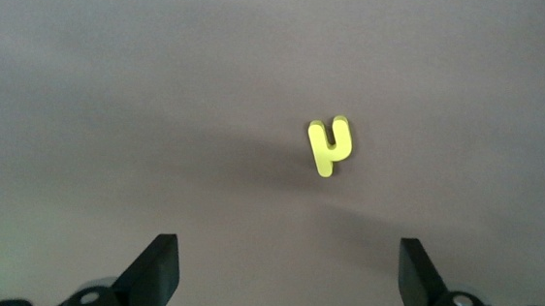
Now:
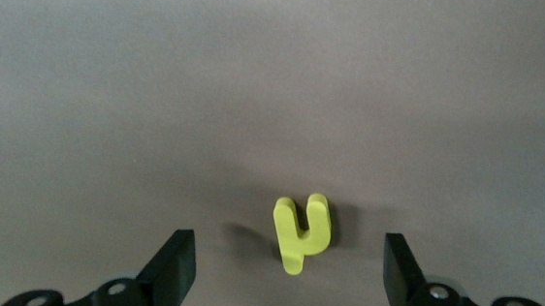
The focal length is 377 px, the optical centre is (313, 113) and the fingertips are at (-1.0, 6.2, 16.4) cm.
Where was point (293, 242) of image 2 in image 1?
[324, 152]
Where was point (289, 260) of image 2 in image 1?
[321, 166]
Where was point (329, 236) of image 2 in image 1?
[351, 146]
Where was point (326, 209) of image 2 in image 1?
[347, 126]
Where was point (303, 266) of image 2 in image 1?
[332, 170]
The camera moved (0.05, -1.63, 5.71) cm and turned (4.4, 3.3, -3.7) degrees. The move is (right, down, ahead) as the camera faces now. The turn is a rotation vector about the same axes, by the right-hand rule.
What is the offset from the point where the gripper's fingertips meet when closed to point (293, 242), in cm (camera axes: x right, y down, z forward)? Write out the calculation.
Match in image 1: (324, 152)
Lens distortion: small
Corrected for the turn = (324, 152) rotated by (-4.4, -3.3, 3.7) degrees = (299, 181)
Parallax in y = 181 − 242 = -61 px
Pixels from centre = 181 − 113 = 68 px
Depth = (focal length × move down − pixels from centre × move ahead) / parallax = (377 × (-1.63) − 68 × 5.71) / (-61) = (-614.51 − 388.28) / (-61) = -1002.79 / (-61) = 16.4 cm
Right of the camera = (x − centre x) × depth / focal length = (293 − 313) × 16.4 / 377 = -0.9 cm
Down from the camera = (y − centre y) × depth / focal length = (242 − 113) × 16.4 / 377 = 5.6 cm
Offset = (right, down, depth) − fingertips = (-0.9, 5.6, 16.4) − (-1.0, 6.2, 16.4) = (0.1, -0.6, 0.0) cm
Would the fingertips close on that exact spot? yes
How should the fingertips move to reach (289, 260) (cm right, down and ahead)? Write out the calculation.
Match in image 1: (321, 166)
Lens distortion: small
Corrected for the turn = (321, 166) rotated by (-4.4, -3.3, 3.7) degrees = (295, 196)
Parallax in y = 196 − 260 = -64 px
Pixels from centre = 196 − 113 = 83 px
Depth = (focal length × move down − pixels from centre × move ahead) / parallax = (377 × (-1.63) − 83 × 5.71) / (-64) = (-614.51 − 473.93) / (-64) = -1088.44 / (-64) = 17.0 cm
Right of the camera = (x − centre x) × depth / focal length = (289 − 313) × 17.0 / 377 = -1.1 cm
Down from the camera = (y − centre y) × depth / focal length = (260 − 113) × 17.0 / 377 = 6.6 cm
Offset = (right, down, depth) − fingertips = (-1.1, 6.6, 17.0) − (-1.0, 6.2, 16.4) = (-0.1, 0.4, 0.6) cm
Would the fingertips close on that exact spot? maybe
